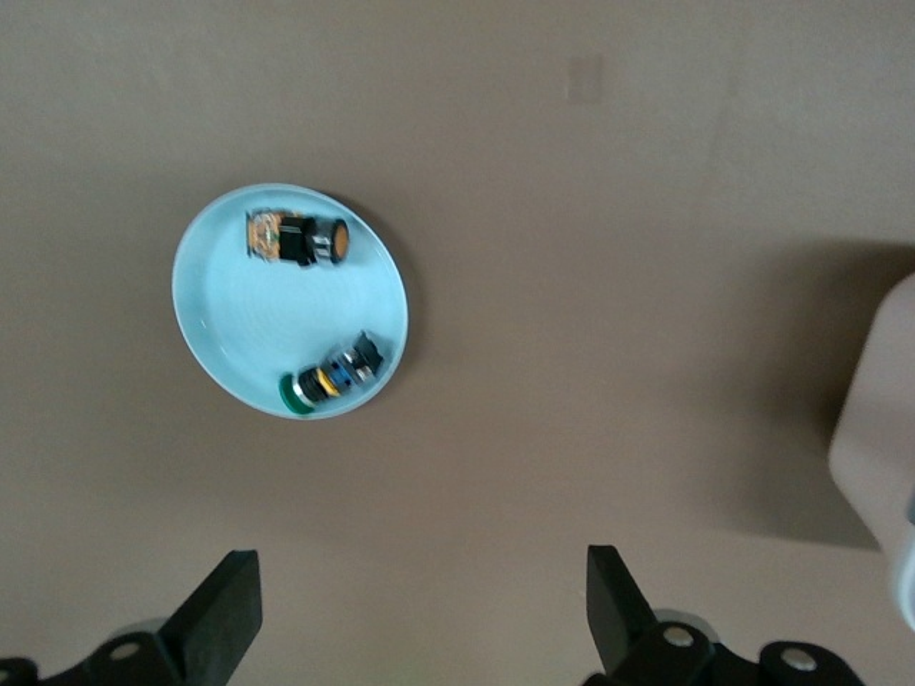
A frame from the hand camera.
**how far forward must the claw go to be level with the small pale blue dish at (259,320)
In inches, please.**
11.3

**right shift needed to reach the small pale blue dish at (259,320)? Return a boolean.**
False

